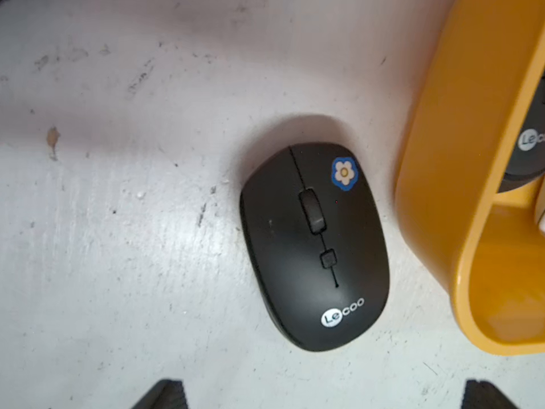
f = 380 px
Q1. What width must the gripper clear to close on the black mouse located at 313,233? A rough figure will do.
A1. 0.06 metres or so.

